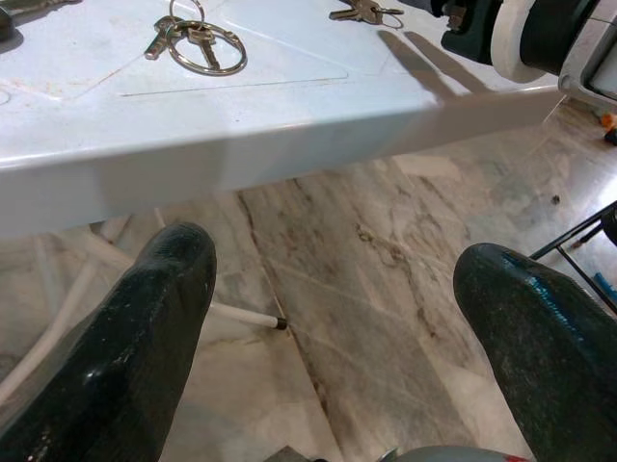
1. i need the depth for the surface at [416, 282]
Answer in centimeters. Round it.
106 cm
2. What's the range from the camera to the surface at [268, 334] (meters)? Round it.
0.88 m
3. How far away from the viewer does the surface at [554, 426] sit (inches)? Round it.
3 in
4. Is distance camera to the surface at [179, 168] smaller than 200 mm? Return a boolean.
true
